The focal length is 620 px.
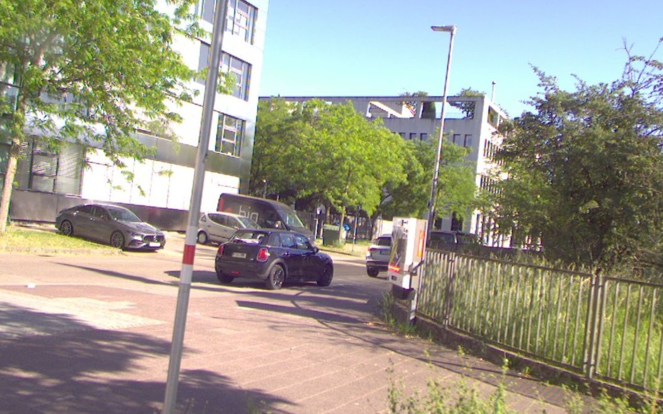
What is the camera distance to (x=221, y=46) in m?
3.28

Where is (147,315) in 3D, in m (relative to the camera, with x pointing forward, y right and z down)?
(8.50, -2.54, 1.44)

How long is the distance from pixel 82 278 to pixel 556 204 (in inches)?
429

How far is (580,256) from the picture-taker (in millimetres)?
14112

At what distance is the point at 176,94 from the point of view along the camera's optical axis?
23116 mm

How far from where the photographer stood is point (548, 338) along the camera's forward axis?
7654mm

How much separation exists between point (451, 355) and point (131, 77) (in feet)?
46.8

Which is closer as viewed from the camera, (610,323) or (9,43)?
(610,323)

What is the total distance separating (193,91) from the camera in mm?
23109

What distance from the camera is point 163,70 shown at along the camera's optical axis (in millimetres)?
21303

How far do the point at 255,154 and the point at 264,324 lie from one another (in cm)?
4095

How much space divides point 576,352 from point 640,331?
143 centimetres

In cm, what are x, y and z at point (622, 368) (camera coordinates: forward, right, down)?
(671, 312, 168)

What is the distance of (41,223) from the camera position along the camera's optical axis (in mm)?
25658

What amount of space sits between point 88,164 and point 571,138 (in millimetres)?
18499

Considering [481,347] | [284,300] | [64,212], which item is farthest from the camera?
[64,212]

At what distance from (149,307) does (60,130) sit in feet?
39.2

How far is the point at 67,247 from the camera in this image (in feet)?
62.4

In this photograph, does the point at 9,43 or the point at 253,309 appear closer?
the point at 253,309

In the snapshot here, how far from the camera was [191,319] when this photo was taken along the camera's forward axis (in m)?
8.49

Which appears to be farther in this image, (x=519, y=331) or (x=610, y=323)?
(x=519, y=331)

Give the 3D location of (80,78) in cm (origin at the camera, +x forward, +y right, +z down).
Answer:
(2041, -828, -407)

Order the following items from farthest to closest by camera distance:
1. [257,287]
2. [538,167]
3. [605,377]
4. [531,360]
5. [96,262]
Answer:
[96,262], [257,287], [538,167], [531,360], [605,377]
